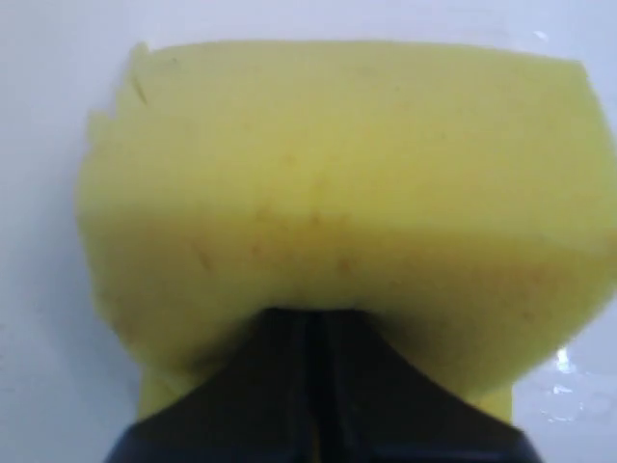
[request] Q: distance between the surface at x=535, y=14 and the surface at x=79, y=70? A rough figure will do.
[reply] 118 mm.
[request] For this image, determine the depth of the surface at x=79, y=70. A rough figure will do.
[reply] 122 mm.
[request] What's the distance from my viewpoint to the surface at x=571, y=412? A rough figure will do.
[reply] 165 mm.
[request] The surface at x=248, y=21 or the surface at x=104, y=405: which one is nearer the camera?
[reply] The surface at x=248, y=21.
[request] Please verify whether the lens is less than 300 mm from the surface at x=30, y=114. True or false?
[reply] True.
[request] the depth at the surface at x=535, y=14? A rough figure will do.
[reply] 125 mm.
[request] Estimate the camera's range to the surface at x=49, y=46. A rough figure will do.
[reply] 119 mm.
